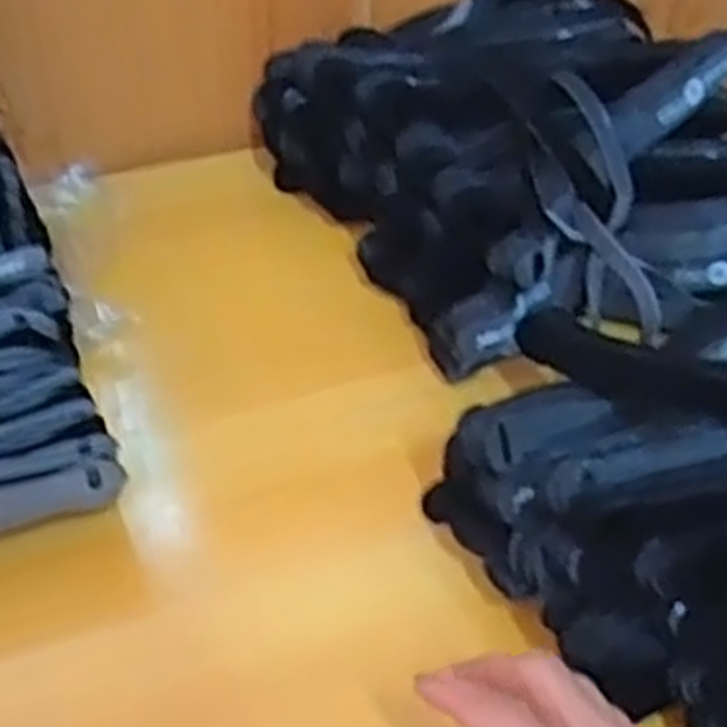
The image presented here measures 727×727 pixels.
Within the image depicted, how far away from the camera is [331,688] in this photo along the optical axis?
1.666 feet

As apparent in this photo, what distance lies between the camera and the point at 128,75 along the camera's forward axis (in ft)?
2.142

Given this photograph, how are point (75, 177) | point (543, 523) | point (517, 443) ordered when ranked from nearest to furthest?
point (543, 523)
point (517, 443)
point (75, 177)

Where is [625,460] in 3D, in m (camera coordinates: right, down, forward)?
(0.111, 0.041, 0.471)

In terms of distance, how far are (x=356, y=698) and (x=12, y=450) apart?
18.3 cm

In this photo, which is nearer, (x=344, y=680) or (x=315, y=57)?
(x=344, y=680)

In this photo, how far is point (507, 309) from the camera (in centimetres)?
56.3

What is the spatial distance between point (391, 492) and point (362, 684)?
103 millimetres

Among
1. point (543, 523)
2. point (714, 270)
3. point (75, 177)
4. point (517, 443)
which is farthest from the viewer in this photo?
point (75, 177)

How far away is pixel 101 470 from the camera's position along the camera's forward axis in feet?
1.594

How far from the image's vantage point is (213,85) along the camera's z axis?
67.9 centimetres

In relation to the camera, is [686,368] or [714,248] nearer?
[686,368]

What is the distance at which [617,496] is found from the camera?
46.1 centimetres

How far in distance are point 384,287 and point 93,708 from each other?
0.269 metres

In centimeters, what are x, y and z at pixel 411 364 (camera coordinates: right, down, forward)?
(2.6, 0.1, 61.1)

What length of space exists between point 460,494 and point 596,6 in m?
0.340

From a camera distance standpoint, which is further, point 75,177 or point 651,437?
point 75,177

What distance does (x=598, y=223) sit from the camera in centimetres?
56.8

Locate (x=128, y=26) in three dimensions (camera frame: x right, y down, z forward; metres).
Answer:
(-0.129, -0.186, 0.630)

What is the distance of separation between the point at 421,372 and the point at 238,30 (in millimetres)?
228

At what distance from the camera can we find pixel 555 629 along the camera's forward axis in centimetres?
48.2

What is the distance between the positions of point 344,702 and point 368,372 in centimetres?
18.7

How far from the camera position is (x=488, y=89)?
59.6cm
